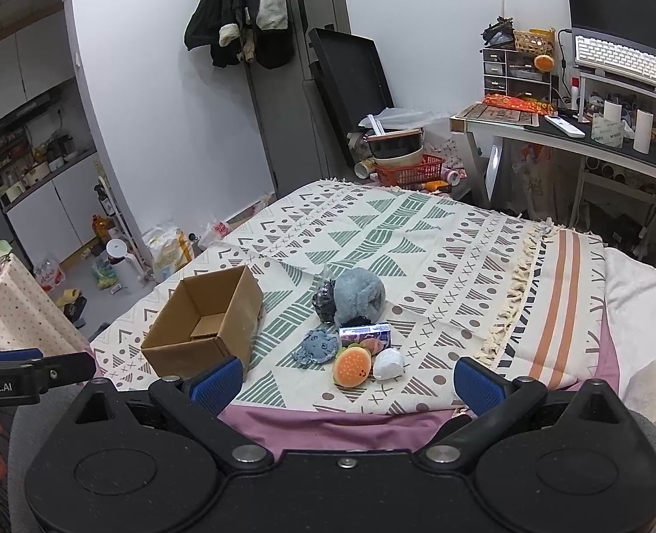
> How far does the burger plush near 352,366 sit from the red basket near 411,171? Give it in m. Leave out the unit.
0.650
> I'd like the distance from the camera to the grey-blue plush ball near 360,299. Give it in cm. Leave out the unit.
47.6
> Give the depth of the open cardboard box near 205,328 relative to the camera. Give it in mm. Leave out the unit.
601
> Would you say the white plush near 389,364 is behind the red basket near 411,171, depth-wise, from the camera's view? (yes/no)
No.
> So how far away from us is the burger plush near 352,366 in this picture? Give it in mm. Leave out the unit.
428
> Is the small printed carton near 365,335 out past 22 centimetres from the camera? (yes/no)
Yes.
